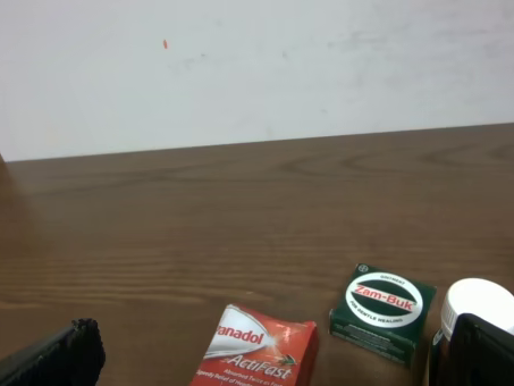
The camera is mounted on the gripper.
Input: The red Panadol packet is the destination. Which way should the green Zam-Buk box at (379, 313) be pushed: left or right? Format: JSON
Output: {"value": "left"}
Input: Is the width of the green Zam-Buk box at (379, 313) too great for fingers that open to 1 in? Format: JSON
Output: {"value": true}
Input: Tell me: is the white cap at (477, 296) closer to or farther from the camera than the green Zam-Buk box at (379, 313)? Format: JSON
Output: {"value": "closer"}
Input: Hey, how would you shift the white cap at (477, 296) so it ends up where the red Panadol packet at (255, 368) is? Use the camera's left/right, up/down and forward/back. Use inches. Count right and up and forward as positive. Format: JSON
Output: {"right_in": -4.0, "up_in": -2.3, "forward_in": 2.4}
